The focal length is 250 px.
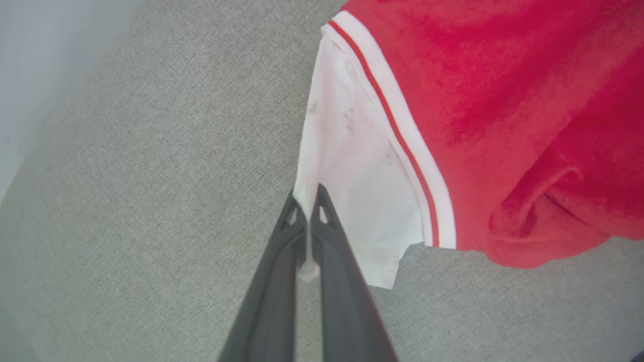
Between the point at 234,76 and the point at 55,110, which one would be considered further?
the point at 55,110

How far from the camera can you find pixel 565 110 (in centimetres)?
13.6

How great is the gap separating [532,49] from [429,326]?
193 millimetres

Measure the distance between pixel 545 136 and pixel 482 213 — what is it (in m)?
0.057

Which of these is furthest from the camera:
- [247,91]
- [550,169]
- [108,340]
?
[108,340]

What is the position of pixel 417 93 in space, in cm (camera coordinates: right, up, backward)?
(6.2, 5.0, -15.9)

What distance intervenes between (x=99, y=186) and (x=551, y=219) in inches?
13.49

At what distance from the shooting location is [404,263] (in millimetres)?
168

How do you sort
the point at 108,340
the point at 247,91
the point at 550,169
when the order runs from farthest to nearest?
the point at 108,340 → the point at 247,91 → the point at 550,169

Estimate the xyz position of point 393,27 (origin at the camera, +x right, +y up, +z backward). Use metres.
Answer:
(0.046, 0.092, -0.156)

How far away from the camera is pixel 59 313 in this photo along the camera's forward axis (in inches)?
9.02

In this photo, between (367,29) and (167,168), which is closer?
(367,29)

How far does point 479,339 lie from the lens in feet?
0.550

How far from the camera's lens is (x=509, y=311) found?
0.537 ft

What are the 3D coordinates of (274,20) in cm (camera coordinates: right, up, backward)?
(-3.4, 11.1, -17.9)

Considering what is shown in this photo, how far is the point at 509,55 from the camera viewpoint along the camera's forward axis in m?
0.149

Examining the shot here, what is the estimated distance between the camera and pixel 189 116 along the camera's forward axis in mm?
193

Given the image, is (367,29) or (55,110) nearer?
(367,29)

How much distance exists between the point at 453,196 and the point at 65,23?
46.4 centimetres

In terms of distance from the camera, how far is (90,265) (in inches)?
8.49

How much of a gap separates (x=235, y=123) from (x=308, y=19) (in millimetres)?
91

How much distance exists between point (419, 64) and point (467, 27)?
3.6 cm

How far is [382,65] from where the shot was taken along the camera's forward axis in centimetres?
15.7
